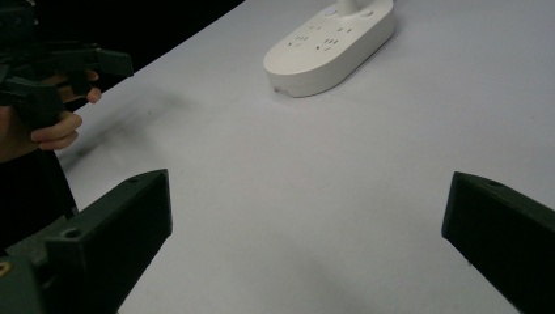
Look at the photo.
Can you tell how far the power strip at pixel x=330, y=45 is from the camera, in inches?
11.7
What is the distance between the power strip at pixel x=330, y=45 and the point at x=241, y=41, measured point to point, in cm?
22.5
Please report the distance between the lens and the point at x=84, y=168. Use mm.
360
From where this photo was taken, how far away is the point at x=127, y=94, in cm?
48.5
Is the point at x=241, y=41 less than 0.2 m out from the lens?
No.
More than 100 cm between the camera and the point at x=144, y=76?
No.
